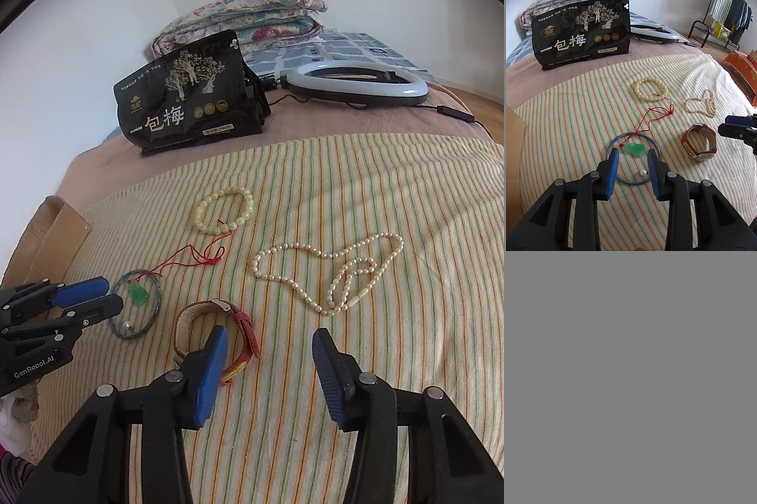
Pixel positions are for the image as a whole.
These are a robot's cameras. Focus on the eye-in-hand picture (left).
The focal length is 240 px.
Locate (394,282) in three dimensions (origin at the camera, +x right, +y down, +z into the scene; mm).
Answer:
(99, 20, 144)

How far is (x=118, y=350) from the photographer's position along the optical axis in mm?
183

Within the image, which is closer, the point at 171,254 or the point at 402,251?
the point at 402,251

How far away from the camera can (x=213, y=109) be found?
27.2 cm

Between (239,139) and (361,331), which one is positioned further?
(239,139)

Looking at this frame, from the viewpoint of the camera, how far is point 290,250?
0.595 feet

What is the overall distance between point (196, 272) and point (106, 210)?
0.760ft

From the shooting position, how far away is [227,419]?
13.1 cm

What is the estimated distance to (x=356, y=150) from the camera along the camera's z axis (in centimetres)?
21.9

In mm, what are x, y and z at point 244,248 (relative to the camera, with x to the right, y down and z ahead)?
(-6, -3, 195)

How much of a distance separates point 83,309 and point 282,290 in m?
0.151

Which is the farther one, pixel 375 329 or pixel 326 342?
pixel 375 329

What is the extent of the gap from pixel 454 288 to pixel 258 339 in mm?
147

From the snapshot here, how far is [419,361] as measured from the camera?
0.112m

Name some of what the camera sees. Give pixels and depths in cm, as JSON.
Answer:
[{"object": "brown leather watch", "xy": [202, 310], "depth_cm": 17.0}]

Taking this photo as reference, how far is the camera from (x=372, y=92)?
241 millimetres

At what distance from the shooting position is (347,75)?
36.0 centimetres

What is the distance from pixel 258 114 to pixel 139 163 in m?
0.220
